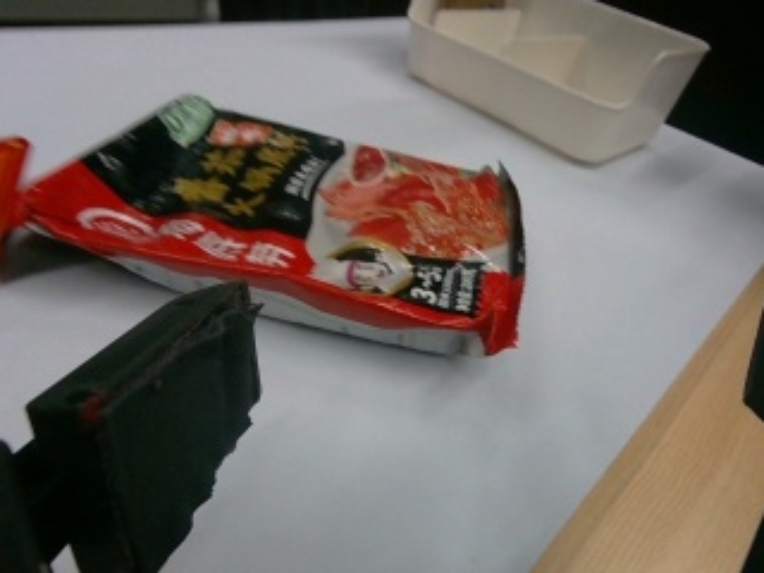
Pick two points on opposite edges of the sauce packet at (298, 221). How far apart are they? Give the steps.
Actual span ≈ 19.4 cm
Edges: (65, 166), (523, 274)
Apparent span = √((523 − 65)² + (274 − 166)²) = 471 px
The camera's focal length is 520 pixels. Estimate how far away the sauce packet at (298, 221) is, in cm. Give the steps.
Distance from the camera = focal length × actual span ÷ apparent span = 520 × 19.4 ÷ 471 = 21.4 cm
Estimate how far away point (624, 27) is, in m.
0.460
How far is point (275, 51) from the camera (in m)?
0.465
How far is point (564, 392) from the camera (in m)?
0.219
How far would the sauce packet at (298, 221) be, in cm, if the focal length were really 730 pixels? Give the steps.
Distance from the camera = focal length × actual span ÷ apparent span = 730 × 19.4 ÷ 471 = 30.1 cm
